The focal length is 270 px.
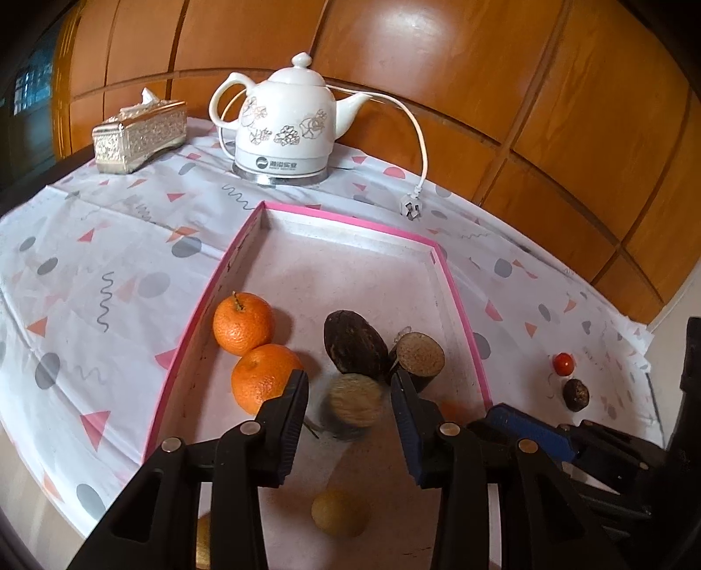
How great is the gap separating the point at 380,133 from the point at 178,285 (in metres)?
0.42

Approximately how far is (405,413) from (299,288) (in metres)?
0.15

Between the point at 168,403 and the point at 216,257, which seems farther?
the point at 216,257

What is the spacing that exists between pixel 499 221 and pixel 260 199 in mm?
418

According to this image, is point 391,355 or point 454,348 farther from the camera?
point 454,348

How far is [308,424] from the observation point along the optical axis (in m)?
0.14

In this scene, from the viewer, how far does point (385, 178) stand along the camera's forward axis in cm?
41.9

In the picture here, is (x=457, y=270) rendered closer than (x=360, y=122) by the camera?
Yes

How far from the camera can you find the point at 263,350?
0.13 meters

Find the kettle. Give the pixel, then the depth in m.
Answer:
(287,121), 0.274 m

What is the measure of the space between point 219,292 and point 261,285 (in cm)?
4.1

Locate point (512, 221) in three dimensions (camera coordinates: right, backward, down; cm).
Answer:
(32.9, -44.8, -16.8)

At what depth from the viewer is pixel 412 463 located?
0.238 ft

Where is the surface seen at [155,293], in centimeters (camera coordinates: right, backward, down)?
(-15.2, -17.3, -0.9)

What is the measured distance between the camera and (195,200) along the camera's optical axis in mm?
266

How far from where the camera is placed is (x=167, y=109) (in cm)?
29.4

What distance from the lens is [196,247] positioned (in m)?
0.22

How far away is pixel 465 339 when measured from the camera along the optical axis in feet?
0.63
